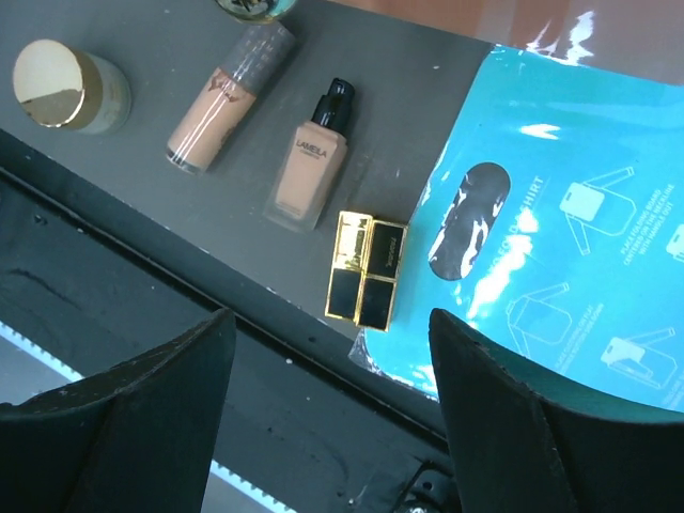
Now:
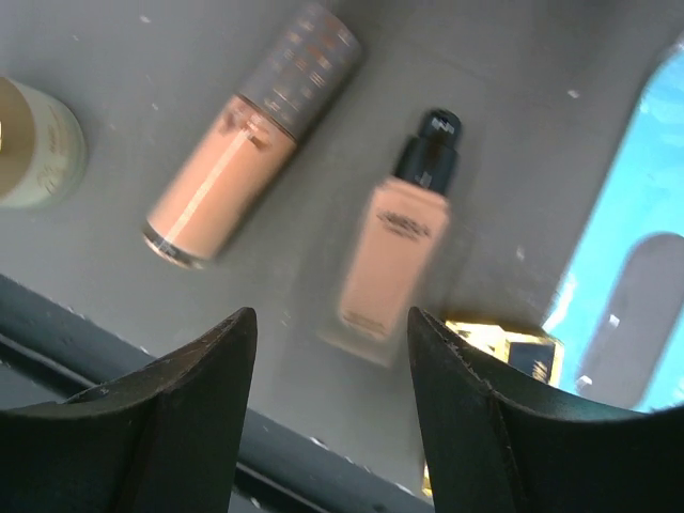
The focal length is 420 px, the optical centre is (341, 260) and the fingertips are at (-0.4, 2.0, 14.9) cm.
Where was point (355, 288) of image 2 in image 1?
[283, 187]
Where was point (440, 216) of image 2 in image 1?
[334, 145]
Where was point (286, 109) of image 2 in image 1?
[247, 77]
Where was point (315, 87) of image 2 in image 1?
[265, 64]
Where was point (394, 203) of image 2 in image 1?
[306, 136]
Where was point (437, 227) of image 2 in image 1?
[331, 151]
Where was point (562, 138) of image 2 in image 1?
[427, 98]
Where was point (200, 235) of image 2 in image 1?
[199, 154]
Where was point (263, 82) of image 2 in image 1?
[234, 60]
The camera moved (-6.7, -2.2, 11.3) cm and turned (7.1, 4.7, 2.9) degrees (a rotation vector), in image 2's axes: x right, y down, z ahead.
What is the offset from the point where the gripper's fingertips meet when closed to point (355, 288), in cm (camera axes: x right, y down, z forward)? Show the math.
Same point in image 1: (283, 187)
Lens distortion: small
Without the rotation = (283, 187) rotated by (-7.1, -4.7, -2.9) degrees = (246, 243)
Parallax in x = 246 - 355 = -109 px
Pixels from centre = 246 - 341 = -95 px
Depth = (focal length * move right - pixels from centre * move ahead) / parallax = (420 * (-6.7) - (-95) * 11.3) / (-109) = (-2814 - (-1073.5)) / (-109) = -1740.5 / (-109) = 16.0 cm
Right of the camera = (x - centre x) * depth / focal length = (355 - 341) * 16.0 / 420 = 0.5 cm
Down from the camera = (y - centre y) * depth / focal length = (288 - 260) * 16.0 / 420 = 1.1 cm
Offset = (right, down, depth) - fingertips = (0.5, 1.1, 16.0) - (-0.4, 2.0, 14.9) = (0.9, -0.9, 1.1) cm
Between the fingers? maybe
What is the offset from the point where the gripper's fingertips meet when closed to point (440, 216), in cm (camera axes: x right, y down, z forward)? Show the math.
Same point in image 1: (334, 145)
Lens distortion: small
Without the rotation = (334, 145) rotated by (-7.1, -4.7, -2.9) degrees = (296, 200)
Parallax in x = 296 - 440 = -144 px
Pixels from centre = 296 - 341 = -45 px
Depth = (focal length * move right - pixels from centre * move ahead) / parallax = (420 * (-6.7) - (-45) * 11.3) / (-144) = (-2814 - (-508.5)) / (-144) = -2305.5 / (-144) = 16.0 cm
Right of the camera = (x - centre x) * depth / focal length = (440 - 341) * 16.0 / 420 = 3.8 cm
Down from the camera = (y - centre y) * depth / focal length = (216 - 260) * 16.0 / 420 = -1.7 cm
Offset = (right, down, depth) - fingertips = (3.8, -1.7, 16.0) - (-0.4, 2.0, 14.9) = (4.2, -3.7, 1.1) cm
Between the fingers? no
